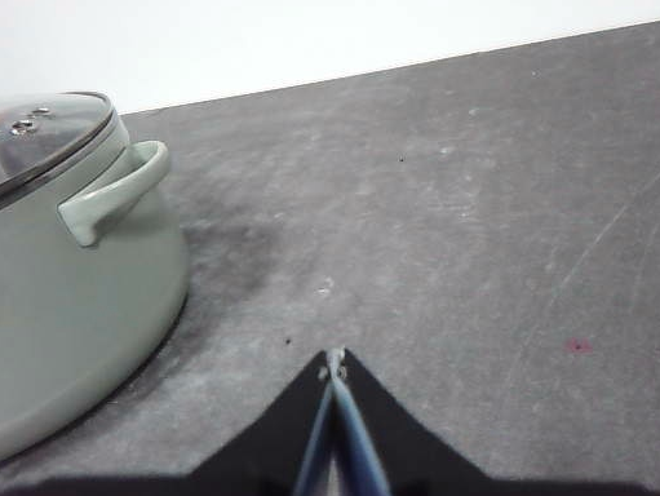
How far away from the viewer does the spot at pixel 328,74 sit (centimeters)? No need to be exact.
80
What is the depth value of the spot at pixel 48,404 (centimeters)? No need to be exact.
30
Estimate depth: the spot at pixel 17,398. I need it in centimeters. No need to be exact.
29
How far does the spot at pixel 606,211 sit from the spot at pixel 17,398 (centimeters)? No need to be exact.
36
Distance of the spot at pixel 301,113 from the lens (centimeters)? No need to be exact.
70
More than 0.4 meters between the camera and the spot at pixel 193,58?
Yes
